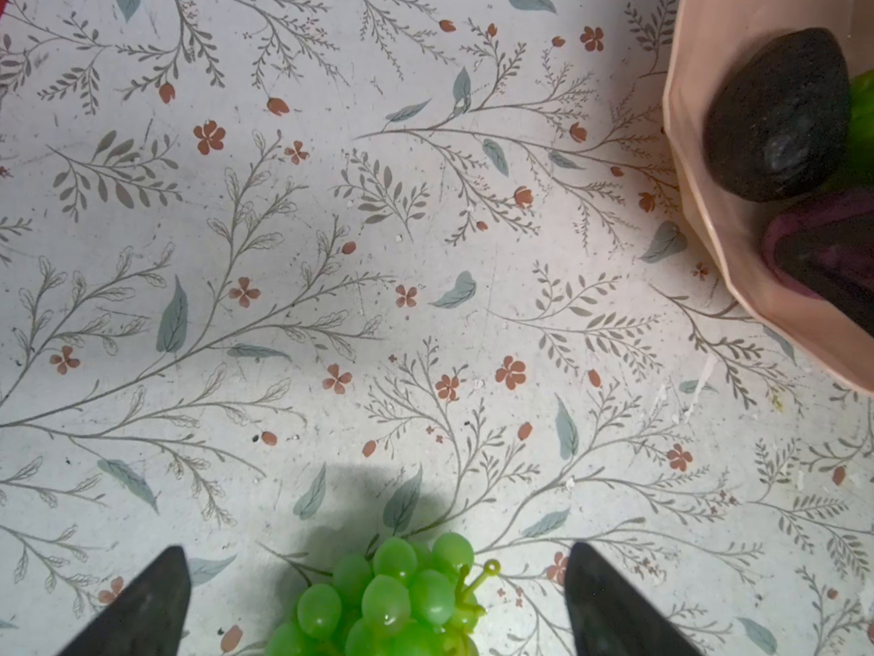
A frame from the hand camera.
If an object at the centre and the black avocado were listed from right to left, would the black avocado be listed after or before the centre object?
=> Before
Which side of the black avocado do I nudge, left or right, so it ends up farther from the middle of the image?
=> Left
